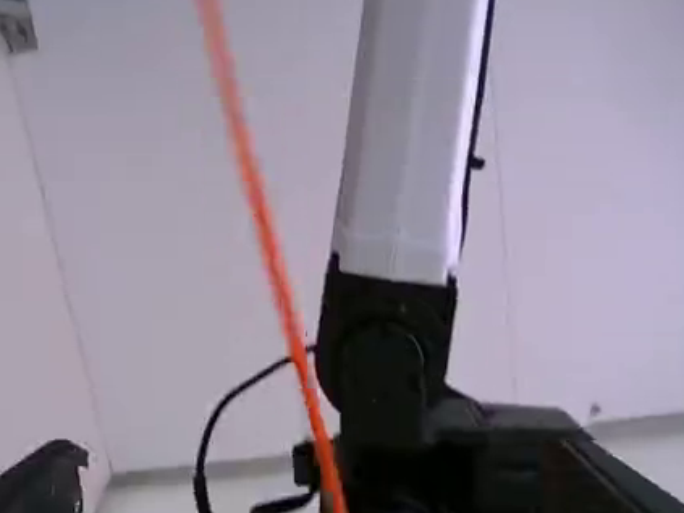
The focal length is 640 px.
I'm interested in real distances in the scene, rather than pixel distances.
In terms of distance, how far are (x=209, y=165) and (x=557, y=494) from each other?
76.6cm

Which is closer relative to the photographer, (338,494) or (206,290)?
(338,494)

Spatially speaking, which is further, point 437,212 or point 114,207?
point 114,207

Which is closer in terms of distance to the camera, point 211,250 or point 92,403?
point 211,250

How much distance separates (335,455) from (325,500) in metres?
0.023

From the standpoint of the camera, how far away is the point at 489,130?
0.814 meters

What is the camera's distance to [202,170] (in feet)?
2.677

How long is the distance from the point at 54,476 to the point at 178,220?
0.775 m

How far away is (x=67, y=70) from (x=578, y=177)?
0.669 m

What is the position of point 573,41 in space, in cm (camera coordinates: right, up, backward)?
(28.4, 26.5, -78.5)

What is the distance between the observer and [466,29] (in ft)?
0.868

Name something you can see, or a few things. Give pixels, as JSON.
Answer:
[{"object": "tie", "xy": [275, 280]}]

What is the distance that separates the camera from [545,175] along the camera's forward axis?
2.731 ft

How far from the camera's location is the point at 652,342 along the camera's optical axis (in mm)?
903

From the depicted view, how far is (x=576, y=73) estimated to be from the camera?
0.796 meters

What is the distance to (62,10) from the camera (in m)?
0.758

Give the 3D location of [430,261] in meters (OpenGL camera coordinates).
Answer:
(0.037, -0.002, -0.270)

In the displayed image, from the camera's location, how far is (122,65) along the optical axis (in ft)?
2.550
